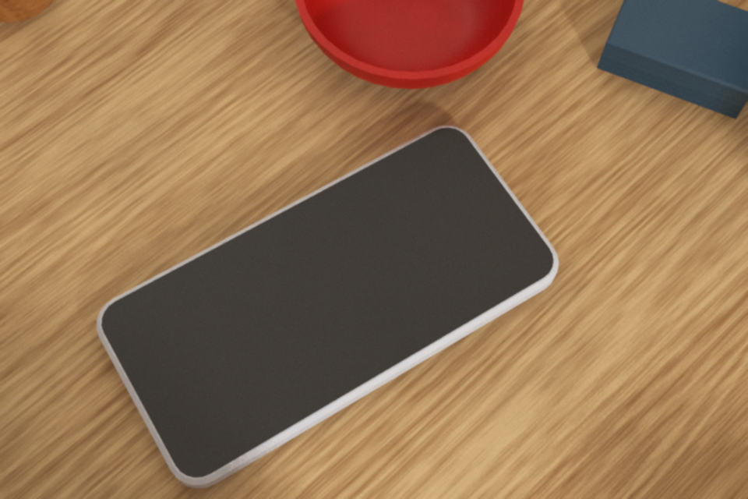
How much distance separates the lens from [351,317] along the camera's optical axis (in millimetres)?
350

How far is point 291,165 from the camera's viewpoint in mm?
382

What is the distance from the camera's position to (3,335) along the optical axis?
35.4 cm

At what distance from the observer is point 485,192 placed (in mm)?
370

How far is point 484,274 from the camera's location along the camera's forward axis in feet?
1.171

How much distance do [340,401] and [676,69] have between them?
172mm

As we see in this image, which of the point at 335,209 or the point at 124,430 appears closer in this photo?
the point at 124,430

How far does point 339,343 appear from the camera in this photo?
0.346 meters

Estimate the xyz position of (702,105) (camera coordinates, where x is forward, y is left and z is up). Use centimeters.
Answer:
(39.4, -12.3, 5.4)

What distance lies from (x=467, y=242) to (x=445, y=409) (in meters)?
0.058

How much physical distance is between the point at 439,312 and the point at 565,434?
0.188 ft

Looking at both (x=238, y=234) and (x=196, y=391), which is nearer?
(x=196, y=391)

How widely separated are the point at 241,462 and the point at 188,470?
1.6cm

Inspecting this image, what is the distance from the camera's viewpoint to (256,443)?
0.332m

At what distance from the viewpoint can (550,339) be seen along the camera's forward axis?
35.7 cm

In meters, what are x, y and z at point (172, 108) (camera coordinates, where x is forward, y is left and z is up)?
(0.391, 0.075, 0.052)

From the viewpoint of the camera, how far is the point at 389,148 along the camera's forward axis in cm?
38.6

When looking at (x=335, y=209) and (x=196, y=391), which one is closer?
(x=196, y=391)

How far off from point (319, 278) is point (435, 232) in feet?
0.142

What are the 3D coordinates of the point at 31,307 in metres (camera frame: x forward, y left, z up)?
(0.358, 0.117, -0.020)
